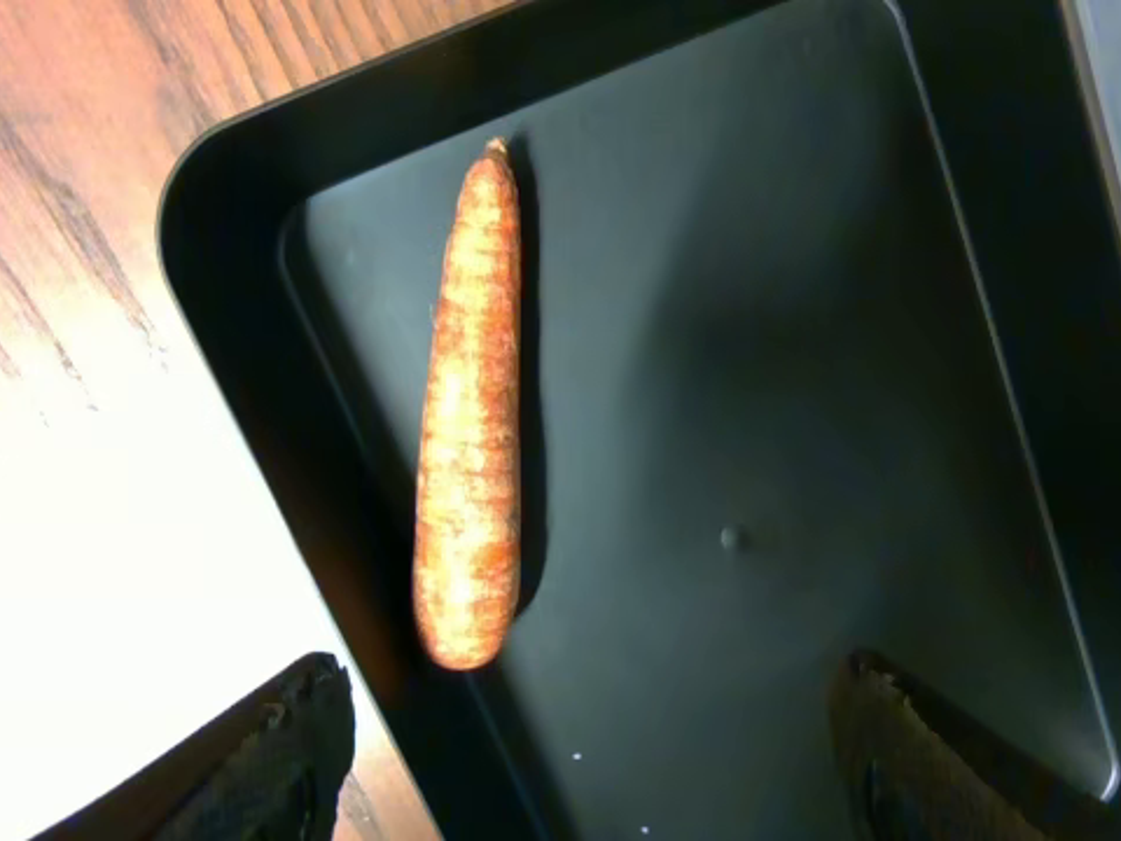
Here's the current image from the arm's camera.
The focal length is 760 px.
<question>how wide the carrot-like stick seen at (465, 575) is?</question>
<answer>22 mm</answer>
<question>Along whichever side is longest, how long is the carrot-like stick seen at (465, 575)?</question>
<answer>120 mm</answer>
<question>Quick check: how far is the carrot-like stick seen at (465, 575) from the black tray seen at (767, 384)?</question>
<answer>93 mm</answer>
